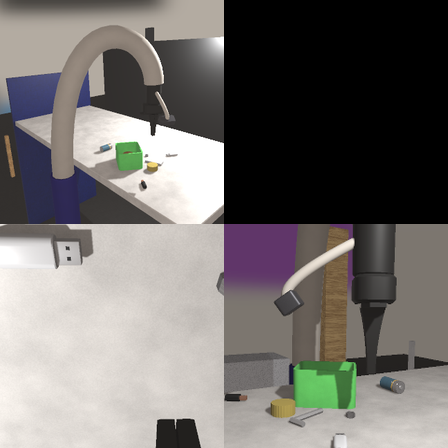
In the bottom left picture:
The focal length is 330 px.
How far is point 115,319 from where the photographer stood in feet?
0.634

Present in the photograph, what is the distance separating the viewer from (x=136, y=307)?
0.616 ft

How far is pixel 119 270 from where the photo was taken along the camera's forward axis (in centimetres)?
17.6

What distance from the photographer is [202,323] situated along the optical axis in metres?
0.190

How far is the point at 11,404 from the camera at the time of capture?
0.240 meters

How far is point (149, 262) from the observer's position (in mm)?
172

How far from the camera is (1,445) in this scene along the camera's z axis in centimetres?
26.7

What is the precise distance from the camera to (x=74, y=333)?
201 mm
